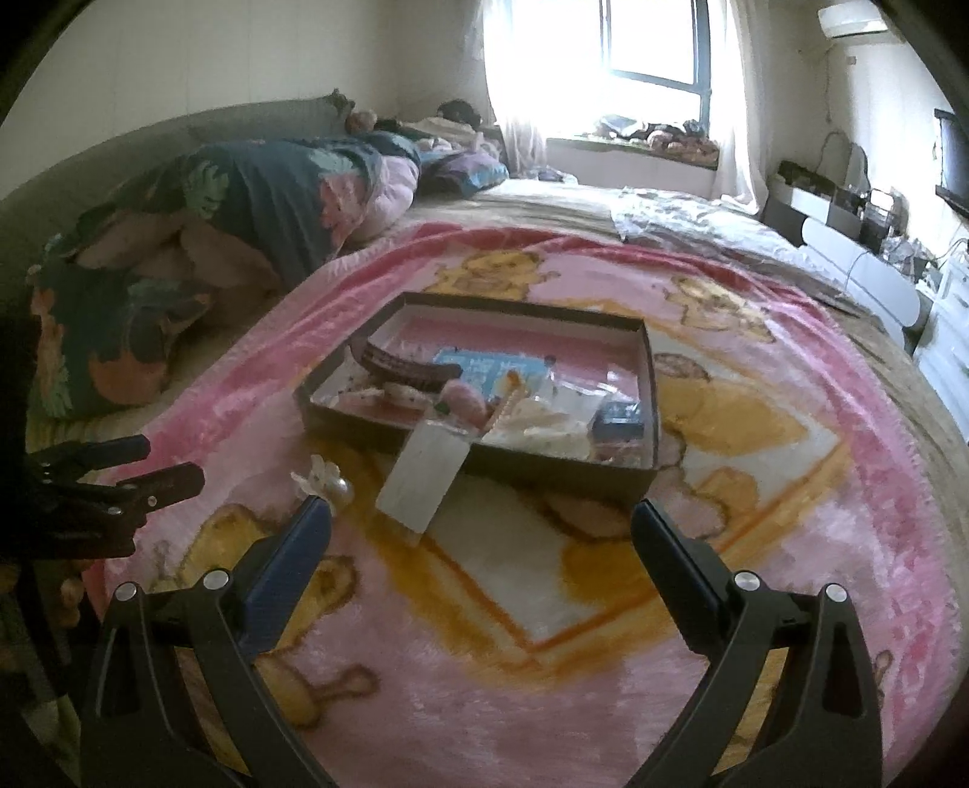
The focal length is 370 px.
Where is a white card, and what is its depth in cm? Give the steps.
Pixel: (423, 481)
Endpoints: (397, 522), (450, 423)
Span in pixels = √((450 - 397)² + (522 - 423)²) = 112 px
Actual span ≈ 7.6 cm
Distance from the camera = focal length · actual span / span in pixels = 370 · 7.6 / 112 = 25.1 cm
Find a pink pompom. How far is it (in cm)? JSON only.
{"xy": [463, 399], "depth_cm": 29.6}
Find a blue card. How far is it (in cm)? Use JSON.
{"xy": [490, 367], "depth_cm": 37.6}
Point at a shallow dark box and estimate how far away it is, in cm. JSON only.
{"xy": [651, 388], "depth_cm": 30.2}
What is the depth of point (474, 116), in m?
2.118
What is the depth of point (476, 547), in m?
0.226
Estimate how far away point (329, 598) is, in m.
0.192
